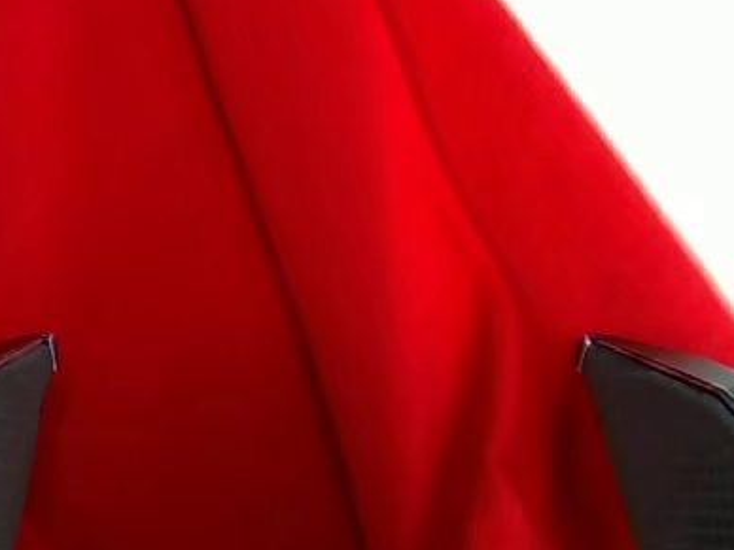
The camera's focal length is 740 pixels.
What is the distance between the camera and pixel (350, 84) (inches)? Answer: The depth is 4.1 inches.
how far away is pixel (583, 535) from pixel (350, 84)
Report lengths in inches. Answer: About 2.6 inches.
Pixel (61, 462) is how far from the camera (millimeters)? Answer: Roughly 94 millimeters.
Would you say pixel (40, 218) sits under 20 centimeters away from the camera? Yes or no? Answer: Yes.
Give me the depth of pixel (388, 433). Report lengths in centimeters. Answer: Roughly 9.4 centimeters from the viewpoint.
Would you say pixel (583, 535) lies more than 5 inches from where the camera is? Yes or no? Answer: No.
